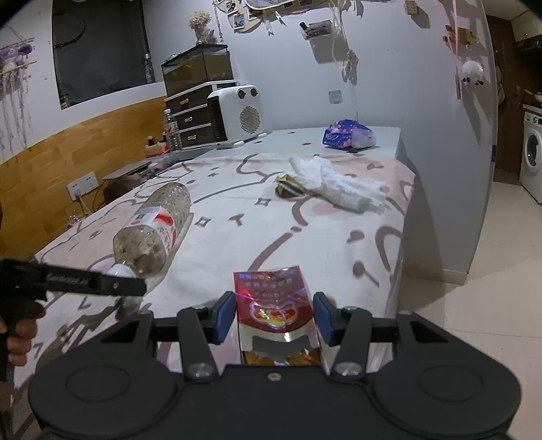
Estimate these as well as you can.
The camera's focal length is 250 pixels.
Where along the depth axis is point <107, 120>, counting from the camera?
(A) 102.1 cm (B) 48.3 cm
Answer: A
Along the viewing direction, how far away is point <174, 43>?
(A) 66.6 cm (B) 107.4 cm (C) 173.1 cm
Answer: B
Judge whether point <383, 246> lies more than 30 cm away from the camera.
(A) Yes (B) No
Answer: B
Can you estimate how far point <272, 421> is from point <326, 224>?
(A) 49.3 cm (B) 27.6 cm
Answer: B
